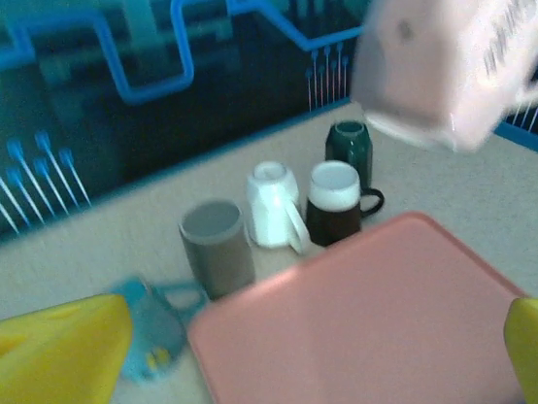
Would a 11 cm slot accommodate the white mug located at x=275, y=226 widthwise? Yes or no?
yes
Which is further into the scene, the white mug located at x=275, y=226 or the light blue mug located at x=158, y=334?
the white mug
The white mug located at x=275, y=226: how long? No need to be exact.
12 cm
